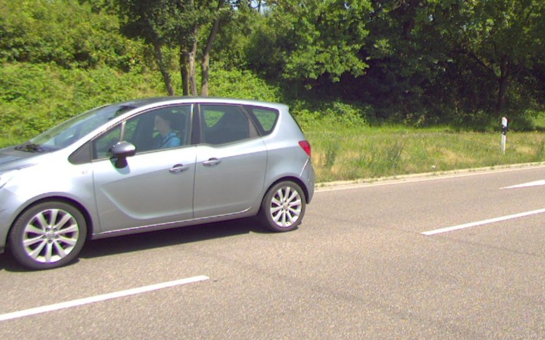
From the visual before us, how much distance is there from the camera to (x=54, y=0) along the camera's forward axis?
2419cm

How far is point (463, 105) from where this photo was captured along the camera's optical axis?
3268cm

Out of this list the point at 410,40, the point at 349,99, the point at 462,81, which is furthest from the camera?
the point at 462,81

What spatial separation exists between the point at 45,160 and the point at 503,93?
32.1 metres

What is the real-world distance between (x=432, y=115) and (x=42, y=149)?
2522cm

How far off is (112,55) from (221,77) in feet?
14.4

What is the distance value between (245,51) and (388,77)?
6.74m

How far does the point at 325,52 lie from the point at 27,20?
10982 millimetres

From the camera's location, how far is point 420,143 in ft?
50.2

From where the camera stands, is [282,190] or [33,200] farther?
[282,190]

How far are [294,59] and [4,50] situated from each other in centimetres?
1016

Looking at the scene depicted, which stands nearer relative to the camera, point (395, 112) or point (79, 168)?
point (79, 168)

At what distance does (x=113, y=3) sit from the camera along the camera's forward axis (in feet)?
36.8

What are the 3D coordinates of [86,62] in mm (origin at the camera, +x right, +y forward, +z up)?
(-6942, 22394, 3966)

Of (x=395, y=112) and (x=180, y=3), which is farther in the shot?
(x=395, y=112)

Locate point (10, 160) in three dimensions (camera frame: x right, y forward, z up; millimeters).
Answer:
(-2367, 5589, 103)

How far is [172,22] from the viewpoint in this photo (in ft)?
37.2

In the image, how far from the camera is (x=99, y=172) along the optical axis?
19.2ft

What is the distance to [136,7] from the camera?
11.3 meters

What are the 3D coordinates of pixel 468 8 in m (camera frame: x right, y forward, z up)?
(8.42, 23.49, 6.63)

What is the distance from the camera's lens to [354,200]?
9313mm

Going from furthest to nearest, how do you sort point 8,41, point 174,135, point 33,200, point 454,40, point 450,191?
1. point 454,40
2. point 8,41
3. point 450,191
4. point 174,135
5. point 33,200

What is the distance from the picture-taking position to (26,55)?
20.9 metres
